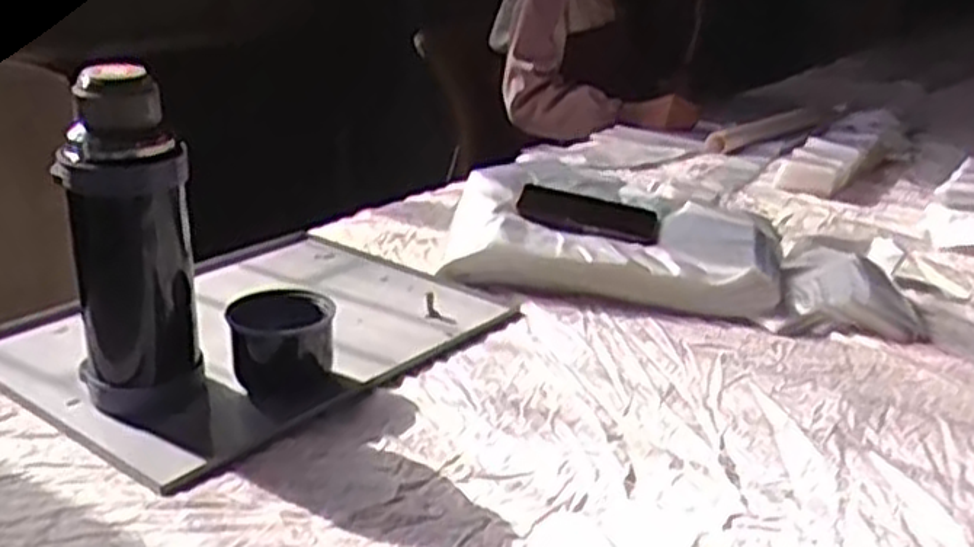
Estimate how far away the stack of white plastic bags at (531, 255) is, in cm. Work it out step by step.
Edges: (455, 212), (782, 257)
Real size ≈ 38.7 cm
Size in pixels = √((782 − 455)² + (257 − 212)²) = 330 px
Focal length ≈ 960 px
Distance from the camera = focal length × real size ÷ size in pixels = 960 × 38.7 ÷ 330 = 112.6 cm
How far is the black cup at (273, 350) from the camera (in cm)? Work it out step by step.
Edges: (280, 288), (280, 413)
Real size ≈ 10.8 cm
Size in pixels = 413 − 288 = 125 px
Distance from the camera = focal length × real size ÷ size in pixels = 960 × 10.8 ÷ 125 = 82.9 cm
